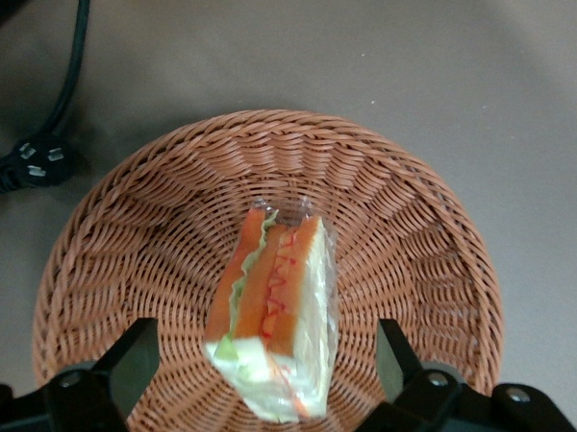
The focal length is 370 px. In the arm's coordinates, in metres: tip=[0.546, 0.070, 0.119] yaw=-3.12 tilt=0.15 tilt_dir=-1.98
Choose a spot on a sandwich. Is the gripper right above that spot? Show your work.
Sandwich: at (274, 320)
Where the gripper would land: (270, 325)
Error right in the picture ≈ 0.002 m
Error up in the picture ≈ 0.004 m
Picture right, in the arm's axes = (cos(yaw), sin(yaw)) = (cos(-3.12), sin(-3.12)) = (-1.000, -0.022)
Picture up, in the arm's axes = (-sin(yaw), cos(yaw)) = (0.022, -1.000)
Move = error right · picture right + error up · picture up = 0.002 · (-1.000, -0.022) + 0.004 · (0.022, -1.000) = (-0.002, -0.004) m
Goal = tip + move = (0.546, 0.070) + (-0.002, -0.004) = (0.544, 0.066) m
Distance to move = √((-0.002)² + (-0.004)²) = 0.004 m
Lined up (within 0.02 m)? 0.004 < 0.02, so yes
